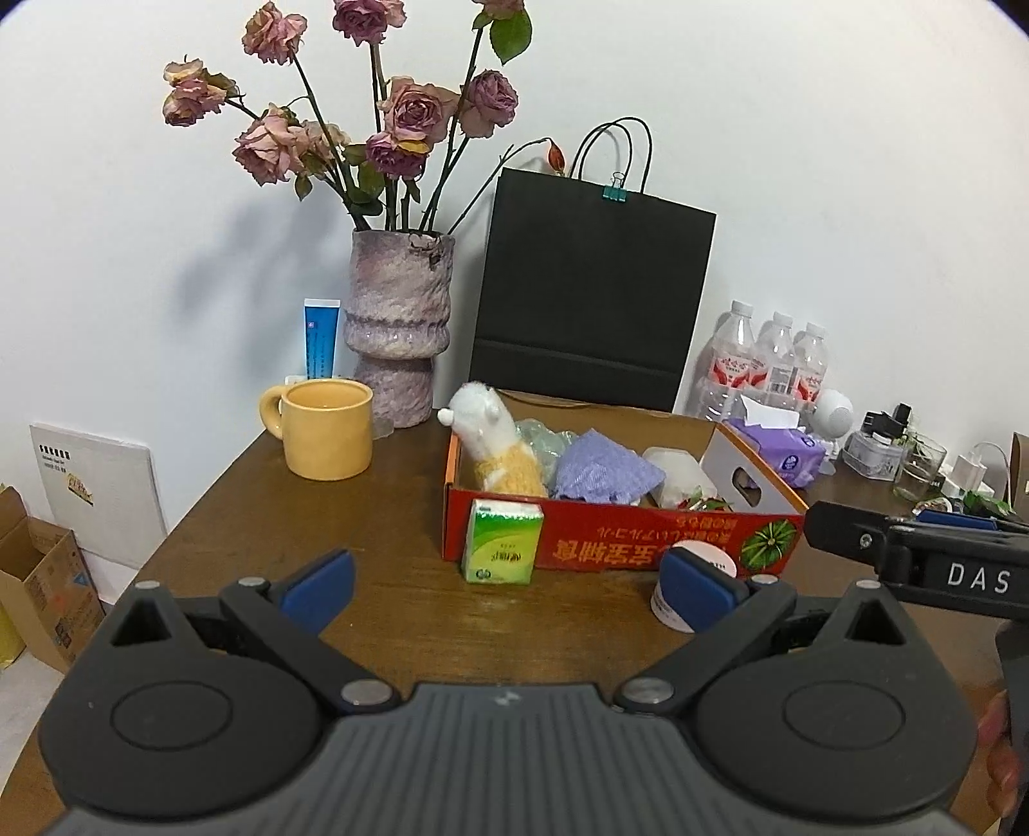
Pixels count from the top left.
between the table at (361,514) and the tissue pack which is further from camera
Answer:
table
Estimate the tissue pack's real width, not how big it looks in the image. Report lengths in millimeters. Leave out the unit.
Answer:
53
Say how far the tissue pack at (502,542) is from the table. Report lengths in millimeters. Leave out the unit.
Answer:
150
